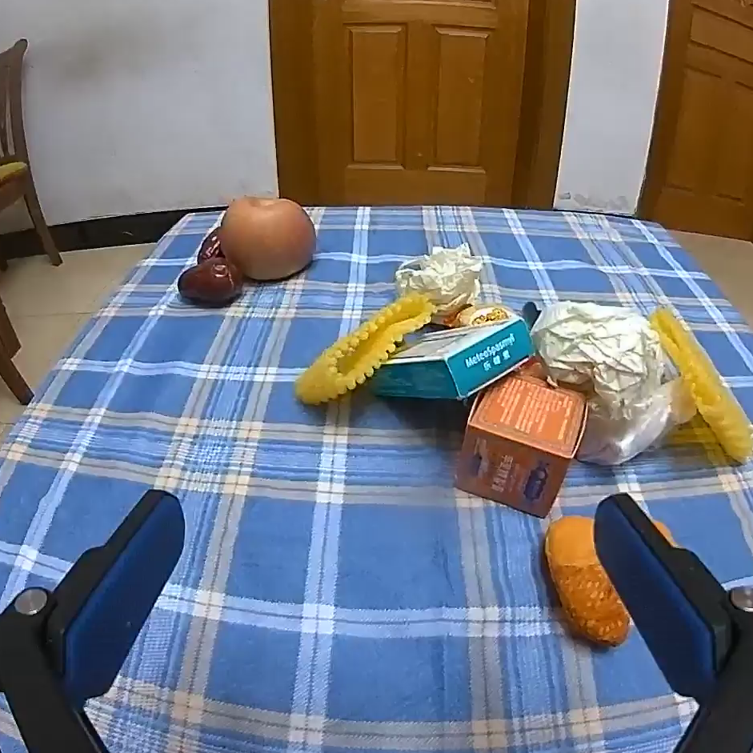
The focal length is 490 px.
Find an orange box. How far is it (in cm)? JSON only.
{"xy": [524, 430], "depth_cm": 20.0}
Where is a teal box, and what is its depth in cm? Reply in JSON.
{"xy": [448, 364], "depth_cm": 20.4}
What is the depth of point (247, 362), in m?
0.302
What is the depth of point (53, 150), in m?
1.424
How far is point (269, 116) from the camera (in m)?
1.455
